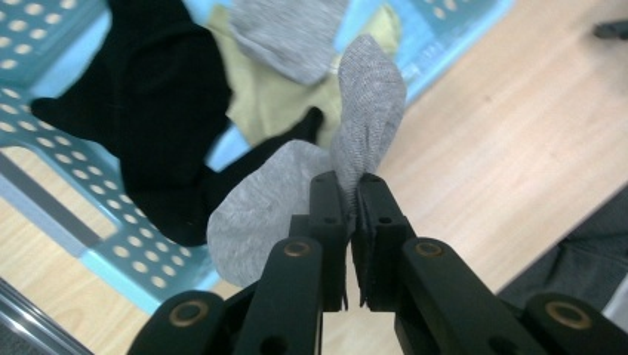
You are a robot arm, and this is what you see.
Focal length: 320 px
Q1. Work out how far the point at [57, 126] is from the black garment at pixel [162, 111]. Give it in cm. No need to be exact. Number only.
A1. 7

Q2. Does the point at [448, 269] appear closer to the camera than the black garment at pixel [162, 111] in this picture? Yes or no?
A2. yes

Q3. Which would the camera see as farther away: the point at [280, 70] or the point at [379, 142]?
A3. point at [280, 70]

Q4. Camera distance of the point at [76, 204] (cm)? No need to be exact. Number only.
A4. 26

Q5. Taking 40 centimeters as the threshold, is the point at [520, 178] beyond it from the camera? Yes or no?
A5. no

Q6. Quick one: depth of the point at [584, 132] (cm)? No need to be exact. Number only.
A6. 29

